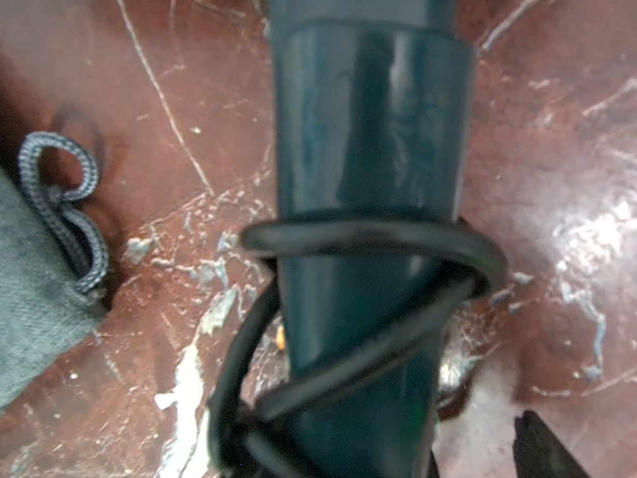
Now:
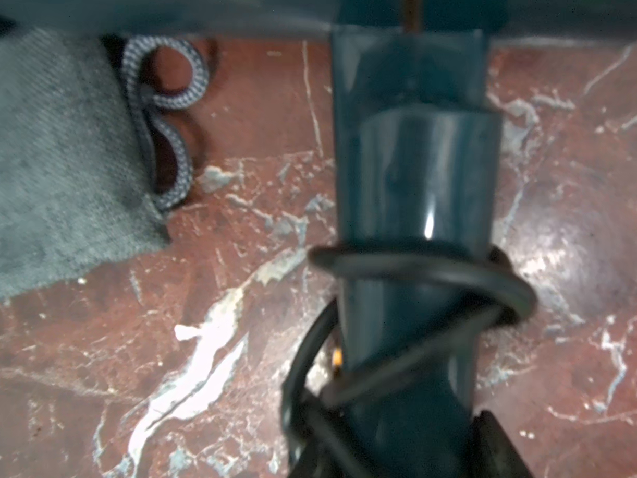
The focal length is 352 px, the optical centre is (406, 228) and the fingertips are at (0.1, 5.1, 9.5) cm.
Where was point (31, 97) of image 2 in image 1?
out of view
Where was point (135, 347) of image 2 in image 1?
[132, 425]
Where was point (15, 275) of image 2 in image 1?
out of view
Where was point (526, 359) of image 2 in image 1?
[485, 339]
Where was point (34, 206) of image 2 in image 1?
out of view
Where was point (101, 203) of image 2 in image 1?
[26, 302]
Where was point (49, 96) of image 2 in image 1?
out of view
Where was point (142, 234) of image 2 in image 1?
[70, 319]
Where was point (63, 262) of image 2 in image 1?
[19, 363]
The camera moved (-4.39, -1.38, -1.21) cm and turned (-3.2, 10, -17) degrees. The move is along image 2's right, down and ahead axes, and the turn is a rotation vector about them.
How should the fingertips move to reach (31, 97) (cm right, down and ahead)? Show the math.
Same point in image 1: out of view, so can't triangulate
Depth: about 8.9 cm
Right of the camera: about -9.5 cm
Down from the camera: about -3.1 cm
Offset = (right, down, depth) - fingertips = (-9.5, -3.1, 8.9) - (0.1, 5.1, 9.5) = (-9.6, -8.2, -0.6) cm
Would closing now pinch that exact spot? no
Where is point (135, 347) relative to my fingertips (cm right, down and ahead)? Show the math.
Same point in image 1: (132, 425)
Lens distortion: small
With the camera's turn undone = (132, 425) rotated by (3.2, -10, 17) degrees = (-28, 323)
Disparity in x = -28 - 135 = -163 px
Pixels from centre = -28 - 406 = -434 px
Depth = (focal length * move right - pixels from centre * move ahead) / disparity = (352 * (-4.39) - (-434) * (-1.21)) / (-163) = (-1545.28 - 525.14) / (-163) = -2070.42 / (-163) = 12.7 cm
Right of the camera: about -9.8 cm
Down from the camera: about 4.0 cm
Offset = (right, down, depth) - fingertips = (-9.8, 4.0, 12.7) - (0.1, 5.1, 9.5) = (-9.9, -1.1, 3.2) cm
Would closing now pinch that exact spot? no
